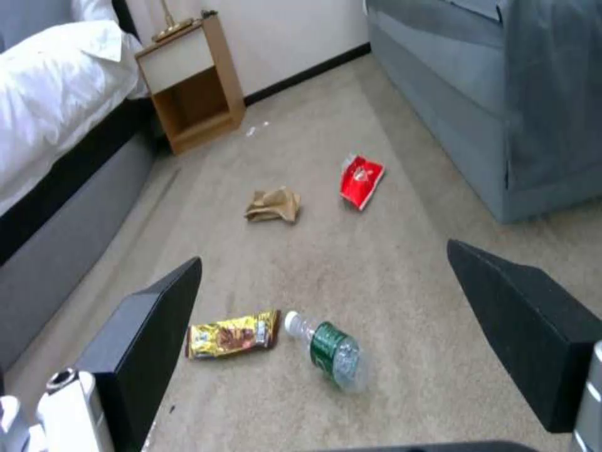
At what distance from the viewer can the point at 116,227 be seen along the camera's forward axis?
50.85 inches

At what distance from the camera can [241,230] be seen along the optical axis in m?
0.949

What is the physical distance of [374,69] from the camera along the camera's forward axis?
62.77 inches

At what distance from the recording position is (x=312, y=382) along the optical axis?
51.7 cm

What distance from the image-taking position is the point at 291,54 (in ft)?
6.165

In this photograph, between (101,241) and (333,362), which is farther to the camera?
(101,241)

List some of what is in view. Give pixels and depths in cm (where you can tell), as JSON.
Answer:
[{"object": "red packet", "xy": [360, 182], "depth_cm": 83.2}, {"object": "gold-brown wrapper", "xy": [234, 335], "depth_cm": 63.3}, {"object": "clear bottle", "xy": [330, 352]}]

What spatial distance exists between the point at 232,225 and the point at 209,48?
36.01 inches

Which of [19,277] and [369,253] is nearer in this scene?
[369,253]

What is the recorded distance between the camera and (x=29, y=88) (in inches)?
39.61

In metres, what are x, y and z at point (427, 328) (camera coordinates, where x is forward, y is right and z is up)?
(0.511, 0.210, -0.131)

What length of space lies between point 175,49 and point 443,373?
161.3cm

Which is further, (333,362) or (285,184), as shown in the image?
(285,184)

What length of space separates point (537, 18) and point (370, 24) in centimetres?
117.2

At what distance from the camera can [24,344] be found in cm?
89.7

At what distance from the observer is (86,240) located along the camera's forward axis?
1.133 m

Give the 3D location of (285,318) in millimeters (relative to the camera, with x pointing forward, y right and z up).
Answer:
(634, -33, -147)

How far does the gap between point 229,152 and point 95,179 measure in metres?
0.566
